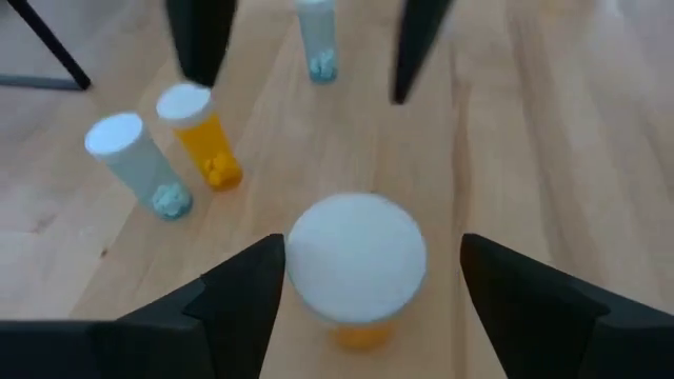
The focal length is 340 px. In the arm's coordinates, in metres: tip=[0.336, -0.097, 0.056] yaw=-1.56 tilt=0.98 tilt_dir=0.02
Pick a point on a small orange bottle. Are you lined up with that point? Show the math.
Small orange bottle: at (185, 111)
Going straight down, the gripper lands at: (371, 252)
Error right in the picture: about -0.082 m
Error up in the picture: about 0.074 m
Picture right, in the arm's axes = (cos(yaw), sin(yaw)) = (cos(-1.56), sin(-1.56)) = (0.011, -1.000)
Picture up, in the arm's axes = (-sin(yaw), cos(yaw)) = (1.000, 0.011)
Move = error right * picture right + error up * picture up = -0.082 * (0.011, -1.000) + 0.074 * (1.000, 0.011) = (0.073, 0.083) m
Target = tip + move = (0.336, -0.097) + (0.073, 0.083) = (0.409, -0.014) m
Length of the move = sqrt(0.073^2 + 0.083^2) = 0.111 m
Lined up (within 0.02 m)? 0.111 >= 0.02, so no
